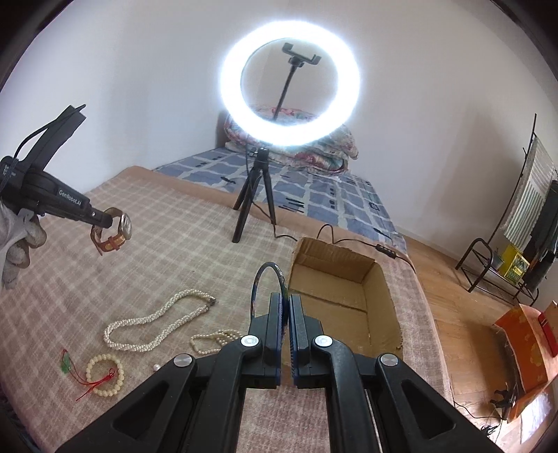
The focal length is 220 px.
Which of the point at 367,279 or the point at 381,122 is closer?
the point at 367,279

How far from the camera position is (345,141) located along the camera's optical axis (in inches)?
37.67

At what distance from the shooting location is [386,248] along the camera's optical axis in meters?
0.575

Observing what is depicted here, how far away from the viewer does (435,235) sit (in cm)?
157.0

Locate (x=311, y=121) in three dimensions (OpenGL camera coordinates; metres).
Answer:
(0.055, 0.218, -0.342)

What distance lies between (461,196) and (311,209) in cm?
159.3

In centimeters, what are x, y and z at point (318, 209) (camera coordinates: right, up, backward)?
(13.2, 11.3, -72.8)

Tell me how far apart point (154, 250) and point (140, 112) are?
52.3cm

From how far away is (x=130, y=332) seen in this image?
21.2 cm

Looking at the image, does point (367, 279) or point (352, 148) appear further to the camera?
point (352, 148)

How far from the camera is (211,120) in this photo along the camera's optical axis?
0.957 meters

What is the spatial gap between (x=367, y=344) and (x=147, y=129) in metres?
0.873

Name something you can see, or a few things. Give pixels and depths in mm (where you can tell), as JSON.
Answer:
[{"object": "folded quilt", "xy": [314, 139], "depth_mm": 364}, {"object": "metal rack", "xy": [491, 262]}, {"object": "small pearl bracelet", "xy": [213, 340]}, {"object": "orange box", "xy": [527, 352]}, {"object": "open cardboard box", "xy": [335, 249], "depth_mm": 401}, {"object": "thin dark bangle", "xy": [269, 264]}]

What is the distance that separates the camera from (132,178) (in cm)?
53.8

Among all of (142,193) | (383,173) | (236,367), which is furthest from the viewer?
(383,173)

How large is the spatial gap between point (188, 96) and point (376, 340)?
1.020 meters

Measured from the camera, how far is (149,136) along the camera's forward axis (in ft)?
1.973

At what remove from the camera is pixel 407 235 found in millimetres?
1648
